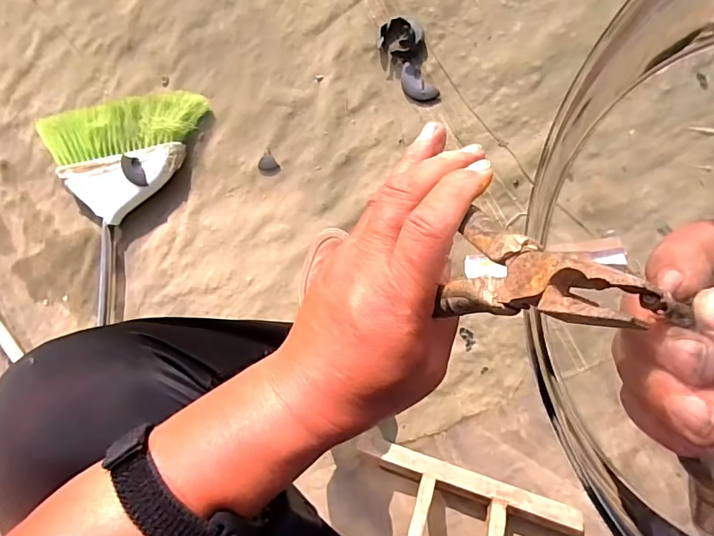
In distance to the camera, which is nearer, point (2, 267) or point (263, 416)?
point (263, 416)

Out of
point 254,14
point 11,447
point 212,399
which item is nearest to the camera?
point 212,399

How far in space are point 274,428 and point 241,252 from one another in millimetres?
555

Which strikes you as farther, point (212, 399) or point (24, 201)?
point (24, 201)

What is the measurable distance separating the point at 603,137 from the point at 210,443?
22.87 inches

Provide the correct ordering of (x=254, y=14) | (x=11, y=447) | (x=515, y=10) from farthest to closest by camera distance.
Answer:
1. (x=254, y=14)
2. (x=515, y=10)
3. (x=11, y=447)

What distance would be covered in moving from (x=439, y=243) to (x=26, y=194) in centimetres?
89.5

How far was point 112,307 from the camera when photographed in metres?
0.81

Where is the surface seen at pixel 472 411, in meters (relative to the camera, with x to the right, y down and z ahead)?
(0.169, 0.211, 0.675)

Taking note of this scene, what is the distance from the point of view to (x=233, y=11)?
708 millimetres

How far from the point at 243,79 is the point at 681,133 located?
0.61 m

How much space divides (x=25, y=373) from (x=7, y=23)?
2.631ft

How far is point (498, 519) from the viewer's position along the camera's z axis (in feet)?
2.02

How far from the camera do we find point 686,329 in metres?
0.15

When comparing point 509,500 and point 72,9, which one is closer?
point 509,500

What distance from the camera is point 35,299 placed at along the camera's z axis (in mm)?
851

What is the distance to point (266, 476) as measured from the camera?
0.726ft

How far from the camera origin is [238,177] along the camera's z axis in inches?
29.01

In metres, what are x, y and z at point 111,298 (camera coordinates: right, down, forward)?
(-0.429, 0.052, 0.801)

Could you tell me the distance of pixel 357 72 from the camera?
26.65 inches

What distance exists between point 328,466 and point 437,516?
0.19 meters

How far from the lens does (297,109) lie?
702 millimetres

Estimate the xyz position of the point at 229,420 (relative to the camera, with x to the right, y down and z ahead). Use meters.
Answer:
(-0.064, 0.077, 0.233)
